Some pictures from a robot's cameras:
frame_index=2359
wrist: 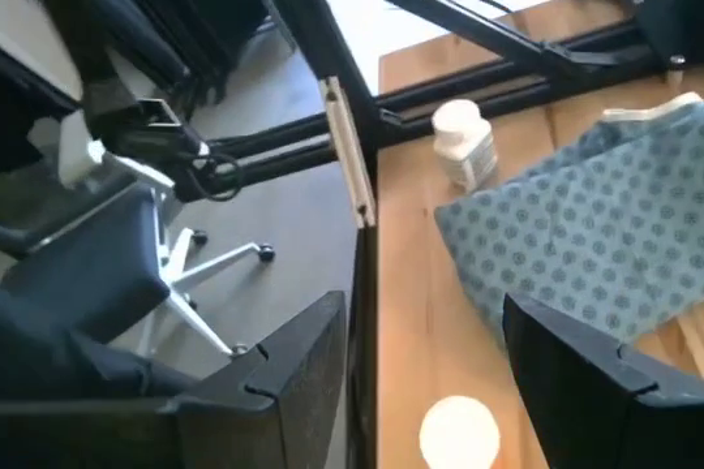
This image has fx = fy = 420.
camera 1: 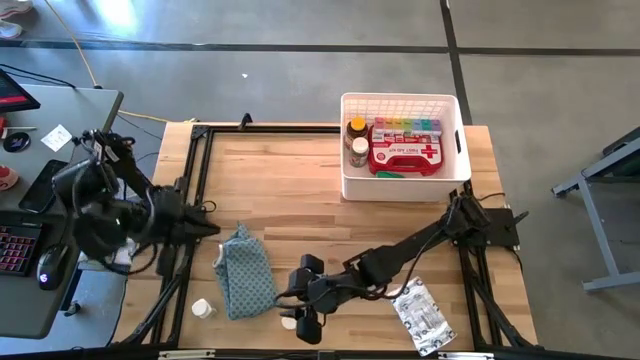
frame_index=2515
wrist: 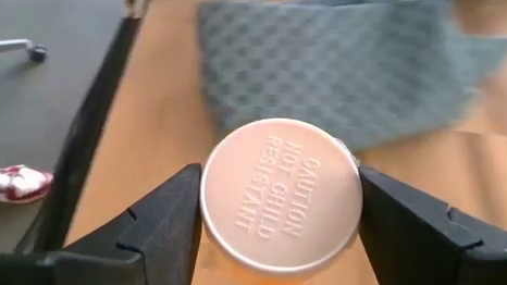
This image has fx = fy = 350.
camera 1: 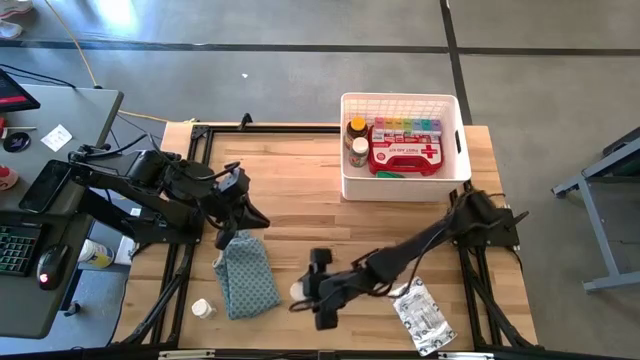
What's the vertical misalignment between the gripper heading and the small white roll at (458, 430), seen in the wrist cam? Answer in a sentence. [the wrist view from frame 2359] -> The up/down offset of the small white roll at (458, 430) from the tool axis, in the end effector's frame, is 138 millimeters down.
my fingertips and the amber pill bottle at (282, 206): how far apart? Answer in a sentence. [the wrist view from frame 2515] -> Measured from the fingertips, the amber pill bottle at (282, 206) is 18 millimeters away.
